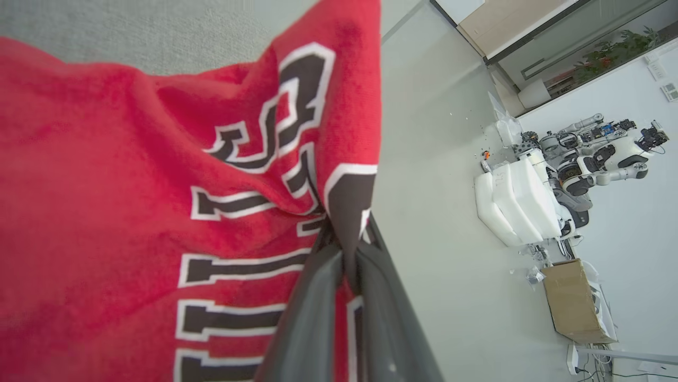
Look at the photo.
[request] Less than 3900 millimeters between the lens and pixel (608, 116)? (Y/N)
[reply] Y
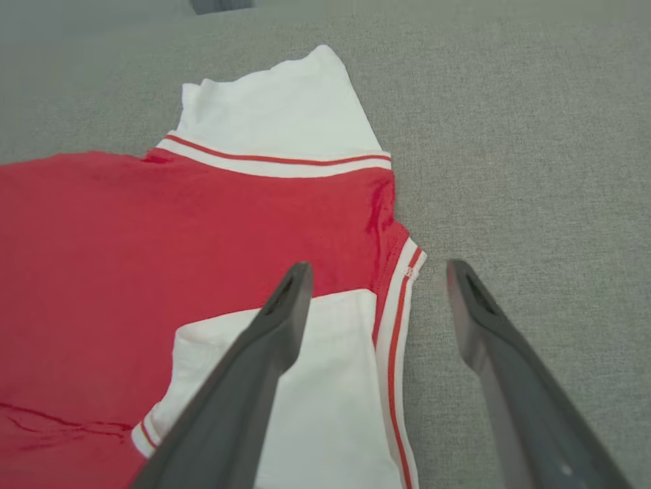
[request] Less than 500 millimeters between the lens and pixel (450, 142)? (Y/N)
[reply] Y
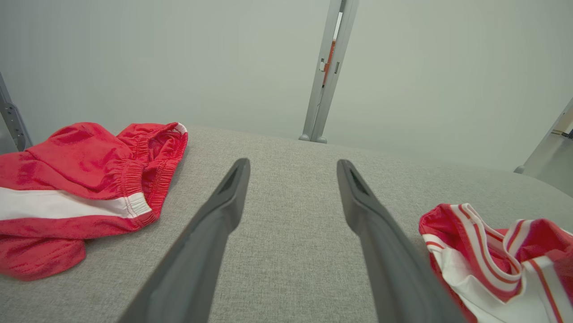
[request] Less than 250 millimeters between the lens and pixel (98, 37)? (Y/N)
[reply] N
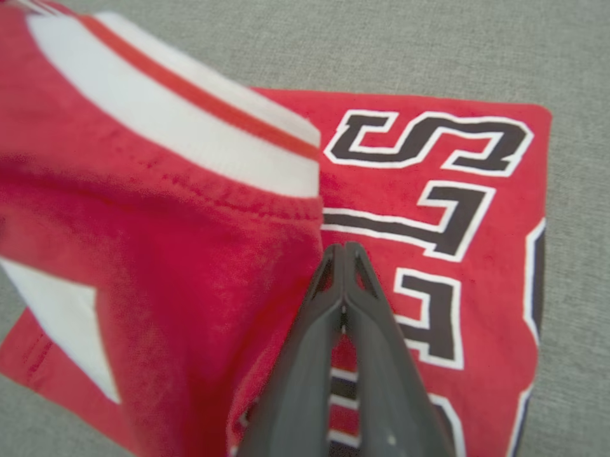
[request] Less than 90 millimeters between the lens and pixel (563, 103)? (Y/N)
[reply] N
